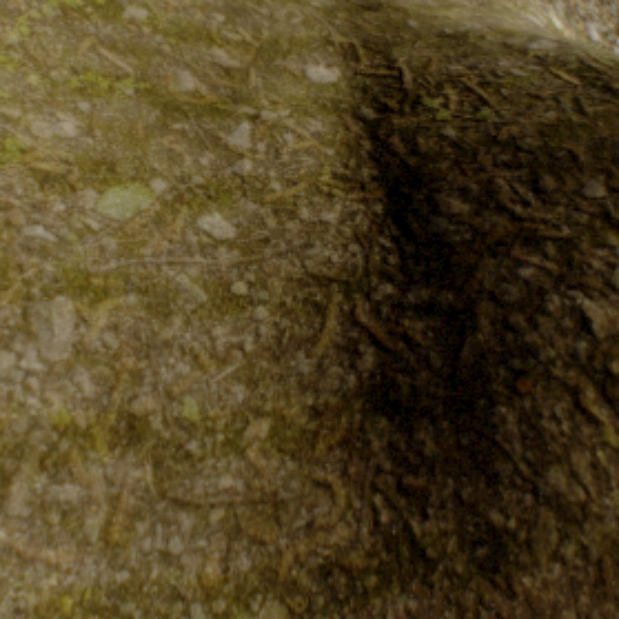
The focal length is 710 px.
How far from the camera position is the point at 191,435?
1630cm

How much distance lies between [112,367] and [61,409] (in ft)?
4.49

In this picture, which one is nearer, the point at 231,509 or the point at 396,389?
the point at 231,509

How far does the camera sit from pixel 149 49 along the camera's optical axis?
788 inches

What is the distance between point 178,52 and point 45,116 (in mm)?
5208

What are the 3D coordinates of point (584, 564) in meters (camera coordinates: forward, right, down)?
(16.91, 5.81, 5.19)

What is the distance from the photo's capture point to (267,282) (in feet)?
59.6

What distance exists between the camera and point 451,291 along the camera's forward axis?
18092 millimetres

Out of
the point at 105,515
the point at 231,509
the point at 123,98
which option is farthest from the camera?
the point at 123,98

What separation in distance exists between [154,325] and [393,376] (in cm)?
572

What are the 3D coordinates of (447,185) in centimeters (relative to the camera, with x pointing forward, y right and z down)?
(1937, 375, -349)

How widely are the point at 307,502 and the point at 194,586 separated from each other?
2827 mm

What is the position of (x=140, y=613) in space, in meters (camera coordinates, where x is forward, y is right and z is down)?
(14.90, -3.27, 5.60)

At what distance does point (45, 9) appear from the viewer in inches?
736

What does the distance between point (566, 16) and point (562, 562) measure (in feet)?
106

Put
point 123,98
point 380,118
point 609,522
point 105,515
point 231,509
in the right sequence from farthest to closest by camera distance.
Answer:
1. point 380,118
2. point 123,98
3. point 609,522
4. point 231,509
5. point 105,515

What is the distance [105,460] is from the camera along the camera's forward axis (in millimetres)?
15440

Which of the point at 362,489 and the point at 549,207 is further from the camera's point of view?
the point at 549,207

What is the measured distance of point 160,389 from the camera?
643 inches

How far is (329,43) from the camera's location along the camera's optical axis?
22.8 metres

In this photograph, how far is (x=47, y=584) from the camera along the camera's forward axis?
14.4 meters

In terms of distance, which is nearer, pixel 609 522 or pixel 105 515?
pixel 105 515

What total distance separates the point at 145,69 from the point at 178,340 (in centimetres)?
826
